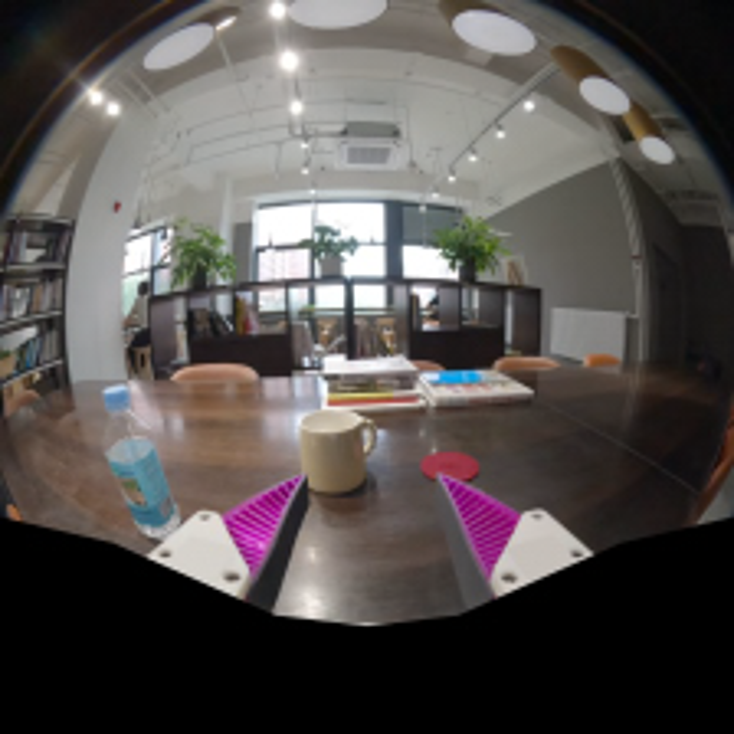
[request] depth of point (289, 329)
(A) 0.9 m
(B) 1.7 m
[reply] (B) 1.7 m
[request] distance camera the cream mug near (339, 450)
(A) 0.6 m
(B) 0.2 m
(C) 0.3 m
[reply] (C) 0.3 m
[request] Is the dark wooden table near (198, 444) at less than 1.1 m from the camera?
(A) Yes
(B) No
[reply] (A) Yes
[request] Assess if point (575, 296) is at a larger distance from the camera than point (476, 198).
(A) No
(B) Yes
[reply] (A) No
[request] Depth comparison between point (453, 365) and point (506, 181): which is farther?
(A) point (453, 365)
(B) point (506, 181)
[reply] (B) point (506, 181)
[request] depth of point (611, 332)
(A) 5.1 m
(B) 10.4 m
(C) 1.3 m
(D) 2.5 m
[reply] (D) 2.5 m
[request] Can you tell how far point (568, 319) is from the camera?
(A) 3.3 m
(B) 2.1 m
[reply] (A) 3.3 m
